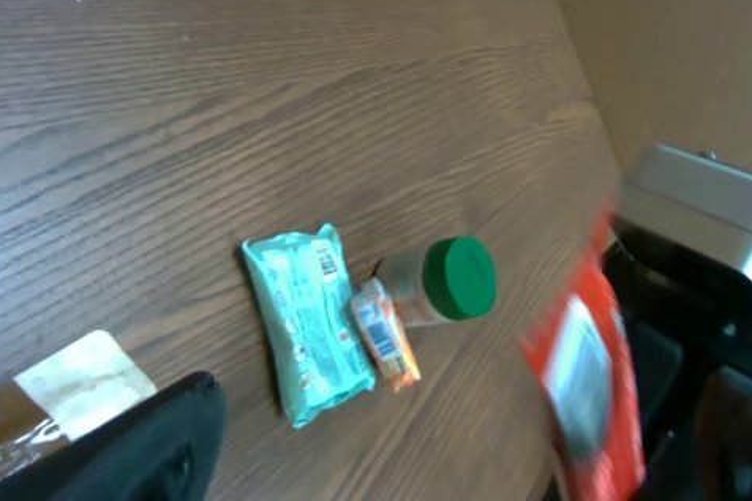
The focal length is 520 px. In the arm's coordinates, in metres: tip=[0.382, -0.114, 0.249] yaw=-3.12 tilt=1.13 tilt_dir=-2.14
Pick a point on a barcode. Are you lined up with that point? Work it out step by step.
Barcode: at (378, 329)
Where the gripper would land, going straight down: (55, 412)
Gap right in the picture ~ 0.175 m
Gap up in the picture ~ 0.061 m
Picture right, in the arm's axes = (cos(yaw), sin(yaw)) = (cos(-3.12), sin(-3.12)) = (-1.000, -0.022)
Picture up, in the arm's axes = (-sin(yaw), cos(yaw)) = (0.022, -1.000)
Move = gap right * picture right + gap up * picture up = 0.175 * (-1.000, -0.022) + 0.061 * (0.022, -1.000) = (-0.174, -0.065) m
New position = tip + move = (0.382, -0.114) + (-0.174, -0.065) = (0.208, -0.179) m
Distance to move = sqrt((-0.174)**2 + (-0.065)**2) = 0.186 m
Lined up (within 0.02 m)? 0.186 >= 0.02, so no
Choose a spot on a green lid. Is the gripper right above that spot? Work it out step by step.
Green lid: at (458, 269)
Where the gripper would land, going straight down: (55, 412)
Gap right in the picture ~ 0.218 m
Gap up in the picture ~ 0.109 m
Picture right, in the arm's axes = (cos(yaw), sin(yaw)) = (cos(-3.12), sin(-3.12)) = (-1.000, -0.022)
Picture up, in the arm's axes = (-sin(yaw), cos(yaw)) = (0.022, -1.000)
Move = gap right * picture right + gap up * picture up = 0.218 * (-1.000, -0.022) + 0.109 * (0.022, -1.000) = (-0.216, -0.114) m
New position = tip + move = (0.382, -0.114) + (-0.216, -0.114) = (0.166, -0.228) m
Distance to move = sqrt((-0.216)**2 + (-0.114)**2) = 0.244 m
Lined up (within 0.02 m)? 0.244 >= 0.02, so no
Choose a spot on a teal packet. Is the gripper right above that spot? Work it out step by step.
Teal packet: at (294, 261)
Where the gripper would land, going straight down: (55, 412)
Gap right in the picture ~ 0.117 m
Gap up in the picture ~ 0.103 m
Picture right, in the arm's axes = (cos(yaw), sin(yaw)) = (cos(-3.12), sin(-3.12)) = (-1.000, -0.022)
Picture up, in the arm's axes = (-sin(yaw), cos(yaw)) = (0.022, -1.000)
Move = gap right * picture right + gap up * picture up = 0.117 * (-1.000, -0.022) + 0.103 * (0.022, -1.000) = (-0.115, -0.106) m
New position = tip + move = (0.382, -0.114) + (-0.115, -0.106) = (0.267, -0.220) m
Distance to move = sqrt((-0.115)**2 + (-0.106)**2) = 0.156 m
Lined up (within 0.02 m)? 0.156 >= 0.02, so no
